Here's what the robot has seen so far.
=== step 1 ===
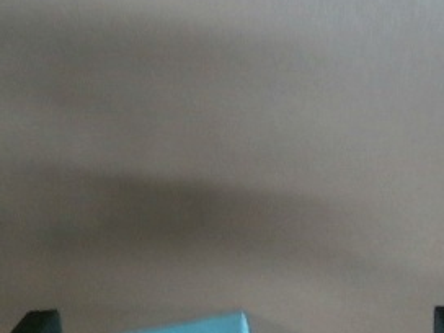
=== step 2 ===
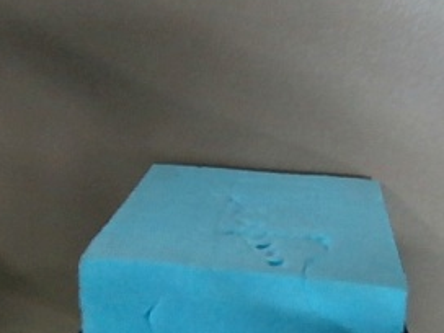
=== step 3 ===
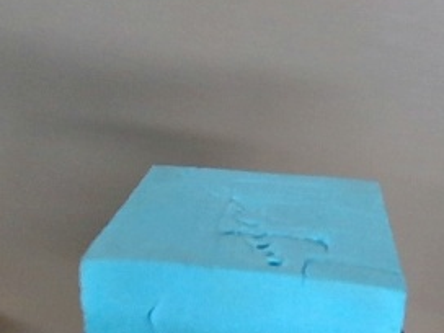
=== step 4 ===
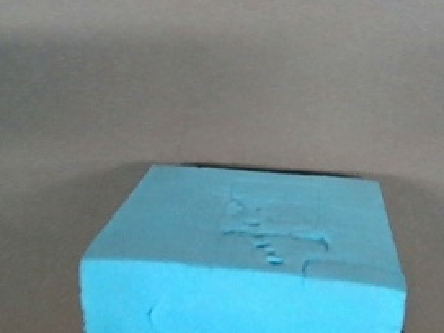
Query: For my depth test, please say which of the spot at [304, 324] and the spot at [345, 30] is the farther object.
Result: spot at [345, 30]
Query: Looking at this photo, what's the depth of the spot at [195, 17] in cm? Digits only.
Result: 17.5
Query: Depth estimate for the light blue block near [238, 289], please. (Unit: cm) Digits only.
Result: 11.9
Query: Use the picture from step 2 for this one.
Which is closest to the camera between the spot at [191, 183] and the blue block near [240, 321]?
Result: blue block near [240, 321]
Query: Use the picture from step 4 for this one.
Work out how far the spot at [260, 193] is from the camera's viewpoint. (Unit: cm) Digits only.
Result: 15.8
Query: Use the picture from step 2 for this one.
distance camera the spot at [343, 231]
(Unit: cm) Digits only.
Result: 13.8
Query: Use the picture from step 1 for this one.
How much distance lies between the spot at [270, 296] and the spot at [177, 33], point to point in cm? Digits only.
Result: 12.1
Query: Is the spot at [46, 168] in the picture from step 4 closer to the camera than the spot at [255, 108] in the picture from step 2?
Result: Nope.
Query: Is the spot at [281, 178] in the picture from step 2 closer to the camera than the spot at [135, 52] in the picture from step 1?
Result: Yep.
